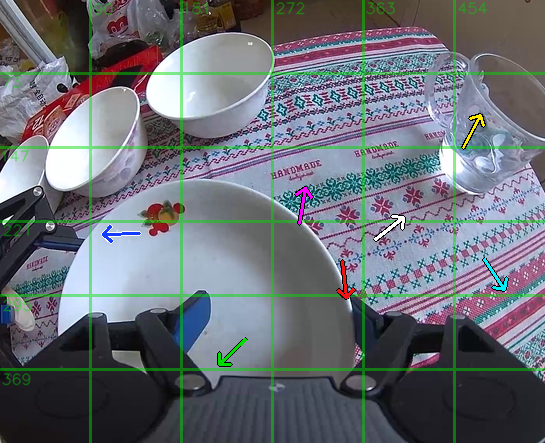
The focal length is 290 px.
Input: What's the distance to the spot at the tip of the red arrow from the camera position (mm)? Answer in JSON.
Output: {"estimate_mm": 121}
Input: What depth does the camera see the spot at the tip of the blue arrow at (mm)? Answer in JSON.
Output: {"estimate_mm": 142}
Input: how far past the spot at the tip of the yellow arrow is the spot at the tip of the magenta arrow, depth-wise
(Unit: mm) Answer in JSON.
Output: {"estimate_mm": 84}
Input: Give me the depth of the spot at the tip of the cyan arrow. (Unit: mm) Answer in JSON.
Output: {"estimate_mm": 170}
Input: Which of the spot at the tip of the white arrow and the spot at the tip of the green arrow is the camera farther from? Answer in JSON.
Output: {"estimate": "spot at the tip of the white arrow"}
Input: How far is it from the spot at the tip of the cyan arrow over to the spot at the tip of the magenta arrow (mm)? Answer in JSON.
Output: {"estimate_mm": 184}
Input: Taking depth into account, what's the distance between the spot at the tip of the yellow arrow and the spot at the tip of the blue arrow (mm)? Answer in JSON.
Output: {"estimate_mm": 235}
